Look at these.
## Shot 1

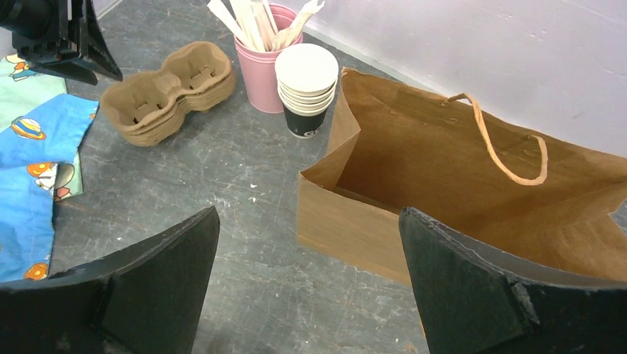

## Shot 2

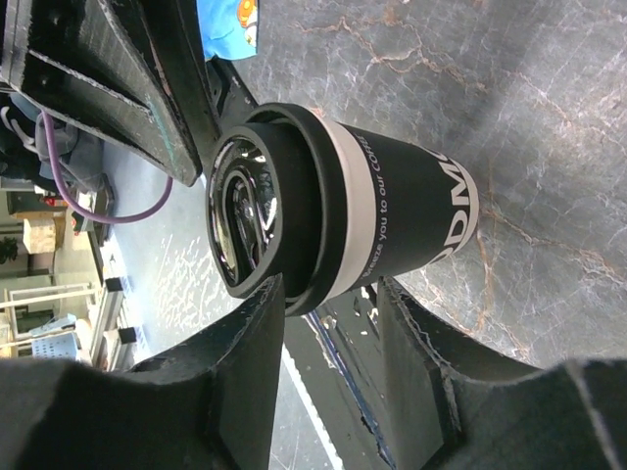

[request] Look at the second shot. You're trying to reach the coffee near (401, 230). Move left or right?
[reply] right
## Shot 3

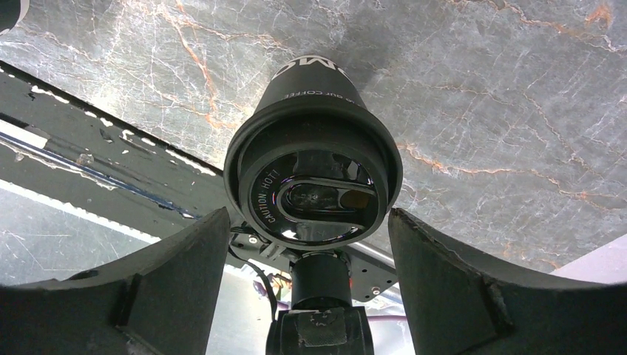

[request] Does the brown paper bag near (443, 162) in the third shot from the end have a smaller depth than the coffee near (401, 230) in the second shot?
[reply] No
